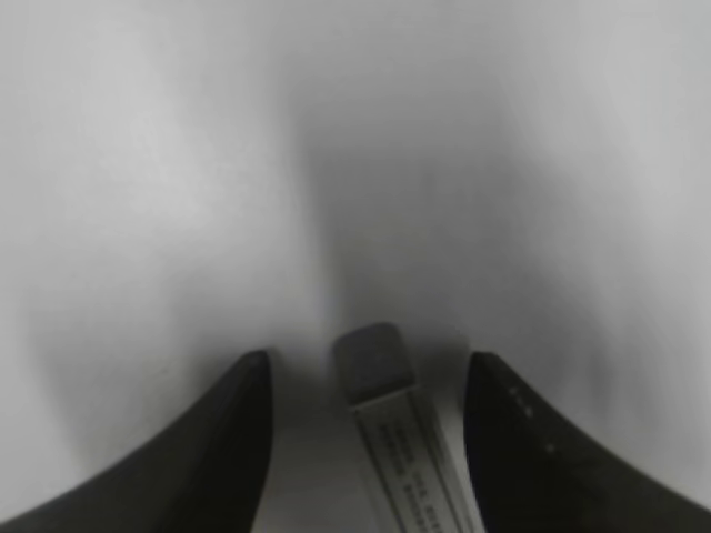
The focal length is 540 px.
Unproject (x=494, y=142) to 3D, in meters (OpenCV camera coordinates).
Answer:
(0.029, -0.022, 0.113)

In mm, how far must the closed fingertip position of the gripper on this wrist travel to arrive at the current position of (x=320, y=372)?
13

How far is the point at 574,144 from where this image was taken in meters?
0.115

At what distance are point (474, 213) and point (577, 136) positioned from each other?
0.026m

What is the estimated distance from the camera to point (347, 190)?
113 mm

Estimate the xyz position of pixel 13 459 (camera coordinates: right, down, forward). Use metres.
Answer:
(-0.075, 0.047, 0.121)

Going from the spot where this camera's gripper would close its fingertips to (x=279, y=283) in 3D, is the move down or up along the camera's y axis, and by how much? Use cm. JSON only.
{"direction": "up", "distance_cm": 2.8}

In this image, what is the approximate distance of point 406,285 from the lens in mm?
120

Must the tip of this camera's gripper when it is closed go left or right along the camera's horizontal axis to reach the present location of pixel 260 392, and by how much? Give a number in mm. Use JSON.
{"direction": "left", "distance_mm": 21}

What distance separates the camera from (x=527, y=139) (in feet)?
0.374

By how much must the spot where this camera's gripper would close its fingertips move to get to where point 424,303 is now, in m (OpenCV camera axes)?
(0.013, -0.023, 0.001)

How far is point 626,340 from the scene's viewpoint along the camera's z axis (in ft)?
0.422

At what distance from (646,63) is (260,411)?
104 mm

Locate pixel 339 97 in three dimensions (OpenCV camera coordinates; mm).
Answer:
(-3, -30, 108)

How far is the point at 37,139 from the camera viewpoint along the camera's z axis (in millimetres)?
105

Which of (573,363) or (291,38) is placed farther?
(573,363)

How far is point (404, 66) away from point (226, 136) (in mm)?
38

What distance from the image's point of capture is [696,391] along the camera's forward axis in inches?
5.29

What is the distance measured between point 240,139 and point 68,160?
33 millimetres

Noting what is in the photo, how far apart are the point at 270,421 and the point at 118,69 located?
2.98 inches

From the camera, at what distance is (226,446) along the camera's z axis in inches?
3.39

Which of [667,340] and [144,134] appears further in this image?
[667,340]

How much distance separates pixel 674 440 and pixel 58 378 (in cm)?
14.6

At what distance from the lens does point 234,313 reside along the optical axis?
0.385ft
